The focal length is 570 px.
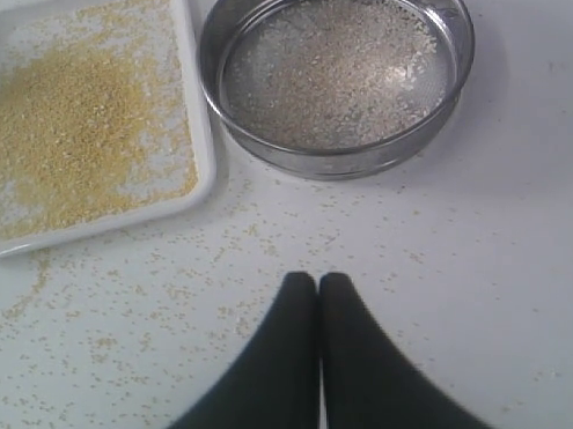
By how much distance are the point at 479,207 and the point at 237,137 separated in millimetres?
175

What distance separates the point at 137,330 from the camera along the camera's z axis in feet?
1.260

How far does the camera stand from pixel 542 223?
0.374 m

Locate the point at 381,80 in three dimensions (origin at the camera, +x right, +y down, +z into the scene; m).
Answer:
(0.074, -0.105, 0.436)

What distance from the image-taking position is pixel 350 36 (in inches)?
18.11

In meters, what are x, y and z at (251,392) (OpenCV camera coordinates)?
(-0.004, 0.023, 0.077)

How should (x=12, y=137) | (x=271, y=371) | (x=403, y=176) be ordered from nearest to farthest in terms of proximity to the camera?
(x=271, y=371) < (x=403, y=176) < (x=12, y=137)

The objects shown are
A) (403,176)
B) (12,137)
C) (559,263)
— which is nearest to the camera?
(559,263)

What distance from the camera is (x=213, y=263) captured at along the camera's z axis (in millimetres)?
396

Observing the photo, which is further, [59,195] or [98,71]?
[98,71]

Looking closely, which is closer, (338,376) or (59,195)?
(338,376)

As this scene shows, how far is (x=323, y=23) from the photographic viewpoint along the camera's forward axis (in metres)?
0.469

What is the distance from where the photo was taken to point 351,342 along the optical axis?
8.8 cm

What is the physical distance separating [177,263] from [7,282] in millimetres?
120

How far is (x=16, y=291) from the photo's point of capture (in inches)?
16.08

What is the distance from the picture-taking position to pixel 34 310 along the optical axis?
401mm

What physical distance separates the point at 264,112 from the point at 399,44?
0.123 m

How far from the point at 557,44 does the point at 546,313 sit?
21.7 cm

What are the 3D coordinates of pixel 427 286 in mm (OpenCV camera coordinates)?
(91, 46, 368)

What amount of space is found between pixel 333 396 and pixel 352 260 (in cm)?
31.0

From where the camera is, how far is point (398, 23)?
457 millimetres

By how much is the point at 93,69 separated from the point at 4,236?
0.156 m

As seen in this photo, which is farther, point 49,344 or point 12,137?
point 12,137
